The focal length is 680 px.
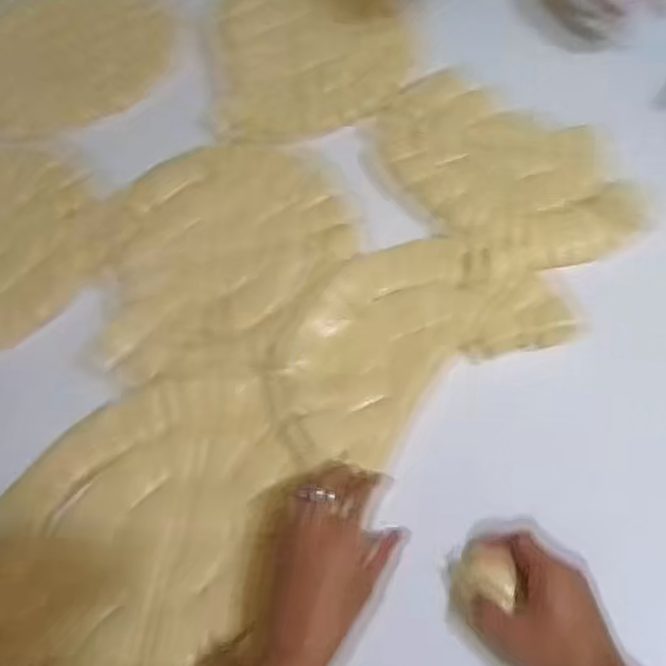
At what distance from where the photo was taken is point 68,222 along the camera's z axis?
0.777m

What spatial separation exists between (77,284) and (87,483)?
21.8 cm

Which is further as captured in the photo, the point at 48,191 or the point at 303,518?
the point at 48,191

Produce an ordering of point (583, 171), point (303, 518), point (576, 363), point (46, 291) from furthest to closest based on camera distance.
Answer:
point (46, 291)
point (583, 171)
point (576, 363)
point (303, 518)

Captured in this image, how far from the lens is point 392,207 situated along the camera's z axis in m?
0.697

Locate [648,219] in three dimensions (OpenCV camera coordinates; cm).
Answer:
(31.2, -11.2, 61.9)

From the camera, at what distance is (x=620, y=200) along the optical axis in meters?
0.629

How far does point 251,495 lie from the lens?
60.3 cm

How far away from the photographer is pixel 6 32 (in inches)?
35.67

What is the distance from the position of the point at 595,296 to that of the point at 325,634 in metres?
0.373

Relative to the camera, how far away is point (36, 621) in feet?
1.953

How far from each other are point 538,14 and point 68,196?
0.607m

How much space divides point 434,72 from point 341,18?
147 mm

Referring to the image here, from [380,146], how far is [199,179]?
0.203m

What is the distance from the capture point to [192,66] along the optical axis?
84.5 centimetres

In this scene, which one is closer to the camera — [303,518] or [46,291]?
[303,518]

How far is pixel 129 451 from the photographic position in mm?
644

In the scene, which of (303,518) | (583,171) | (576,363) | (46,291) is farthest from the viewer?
(46,291)

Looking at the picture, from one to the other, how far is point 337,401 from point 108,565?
22.0 centimetres

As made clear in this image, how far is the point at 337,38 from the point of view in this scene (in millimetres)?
815

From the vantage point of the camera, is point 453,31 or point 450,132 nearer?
point 450,132

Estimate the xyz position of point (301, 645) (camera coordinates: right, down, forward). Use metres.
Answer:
(-0.015, 0.191, 0.458)

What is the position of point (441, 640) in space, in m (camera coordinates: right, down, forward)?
(0.099, 0.260, 0.611)
